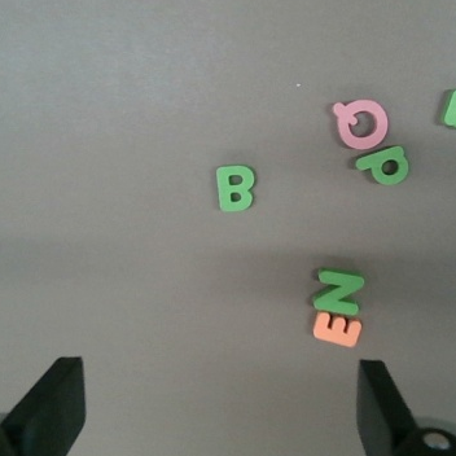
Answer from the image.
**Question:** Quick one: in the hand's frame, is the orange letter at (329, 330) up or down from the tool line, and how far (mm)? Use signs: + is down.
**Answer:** 49

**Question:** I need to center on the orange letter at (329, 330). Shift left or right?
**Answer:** right

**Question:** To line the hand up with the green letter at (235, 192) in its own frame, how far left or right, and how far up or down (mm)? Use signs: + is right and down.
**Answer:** -2, -52

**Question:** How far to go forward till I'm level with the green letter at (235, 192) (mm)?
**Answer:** 193

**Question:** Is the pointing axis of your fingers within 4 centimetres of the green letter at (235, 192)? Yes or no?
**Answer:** No.

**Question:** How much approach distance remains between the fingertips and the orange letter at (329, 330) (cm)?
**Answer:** 19.4

